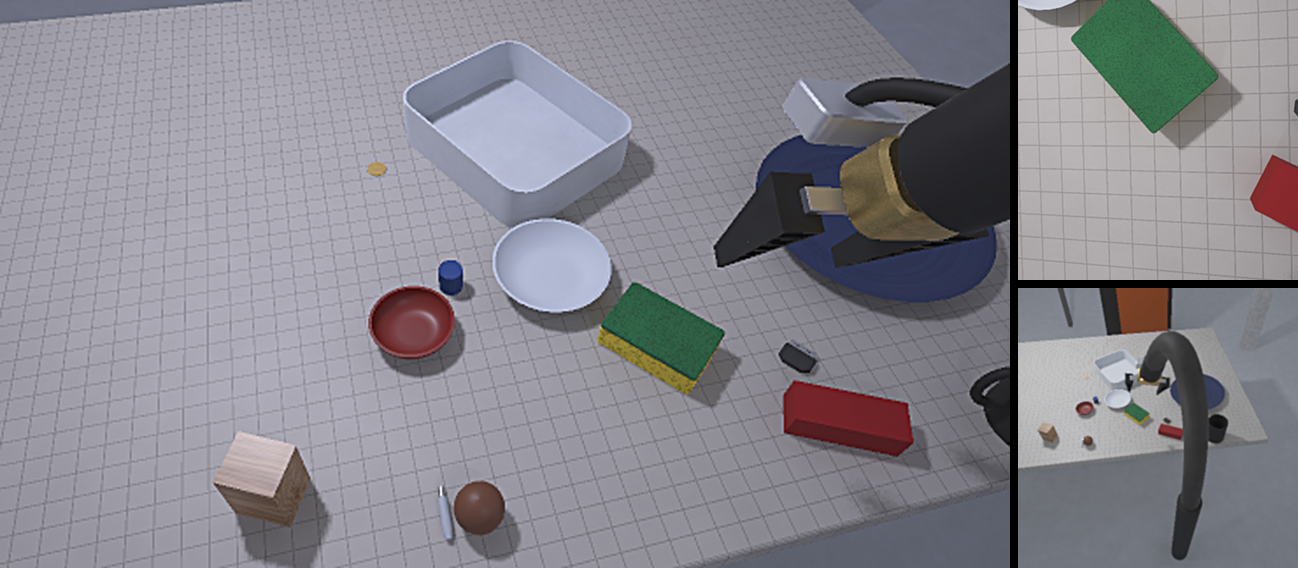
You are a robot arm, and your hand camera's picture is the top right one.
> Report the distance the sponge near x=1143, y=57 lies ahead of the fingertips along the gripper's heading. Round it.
Around 17 centimetres forward.
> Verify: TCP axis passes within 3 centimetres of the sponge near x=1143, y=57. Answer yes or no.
yes
